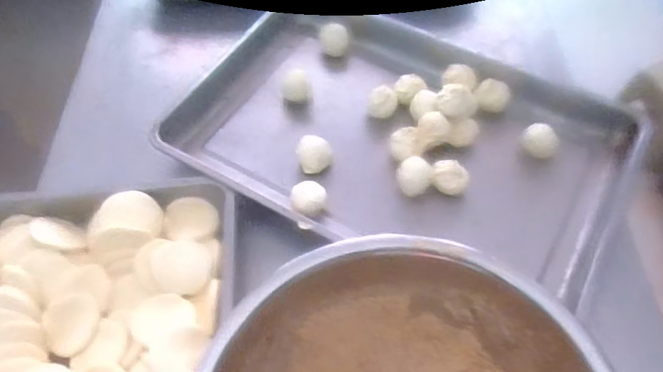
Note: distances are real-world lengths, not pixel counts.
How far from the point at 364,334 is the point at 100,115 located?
0.533 meters

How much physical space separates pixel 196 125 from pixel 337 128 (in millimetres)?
215

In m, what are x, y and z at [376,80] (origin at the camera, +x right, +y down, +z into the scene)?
(0.071, -0.166, 0.848)

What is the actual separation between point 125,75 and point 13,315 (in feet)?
1.418

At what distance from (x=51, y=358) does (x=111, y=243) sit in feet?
0.475

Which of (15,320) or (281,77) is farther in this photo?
(281,77)

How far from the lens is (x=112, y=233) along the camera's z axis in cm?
67.0

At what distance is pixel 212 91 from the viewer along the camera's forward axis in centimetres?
83.8

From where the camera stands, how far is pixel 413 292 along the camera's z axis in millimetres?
604

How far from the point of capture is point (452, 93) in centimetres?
75.5

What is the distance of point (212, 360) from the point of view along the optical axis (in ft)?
1.596

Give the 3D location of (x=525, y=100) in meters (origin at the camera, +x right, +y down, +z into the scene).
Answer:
(0.288, -0.128, 0.803)

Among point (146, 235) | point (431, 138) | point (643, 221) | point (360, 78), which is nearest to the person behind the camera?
point (146, 235)

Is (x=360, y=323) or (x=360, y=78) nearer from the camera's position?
(x=360, y=323)

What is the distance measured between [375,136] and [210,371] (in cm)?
44.1

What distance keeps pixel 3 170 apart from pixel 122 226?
1.114 metres

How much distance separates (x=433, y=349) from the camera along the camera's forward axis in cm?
61.6

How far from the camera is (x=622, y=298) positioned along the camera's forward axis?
2.136 ft

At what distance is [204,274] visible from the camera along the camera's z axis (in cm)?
65.0

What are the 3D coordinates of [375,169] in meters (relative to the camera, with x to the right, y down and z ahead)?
(0.063, -0.024, 0.780)

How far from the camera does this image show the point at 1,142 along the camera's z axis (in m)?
1.532

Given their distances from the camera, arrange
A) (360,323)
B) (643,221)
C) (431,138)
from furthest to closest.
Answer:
(643,221)
(431,138)
(360,323)
